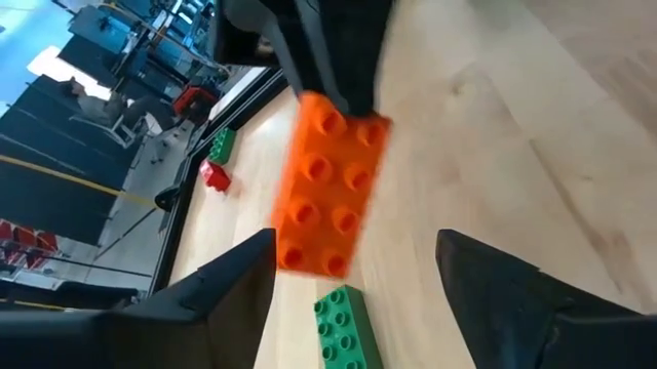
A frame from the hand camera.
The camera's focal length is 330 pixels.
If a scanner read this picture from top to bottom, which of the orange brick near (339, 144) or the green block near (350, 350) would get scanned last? the green block
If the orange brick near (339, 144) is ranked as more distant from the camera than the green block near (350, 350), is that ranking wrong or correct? wrong
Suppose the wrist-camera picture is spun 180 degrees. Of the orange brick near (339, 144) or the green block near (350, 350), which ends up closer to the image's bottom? the orange brick
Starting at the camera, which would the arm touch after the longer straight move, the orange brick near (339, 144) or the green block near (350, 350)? the green block
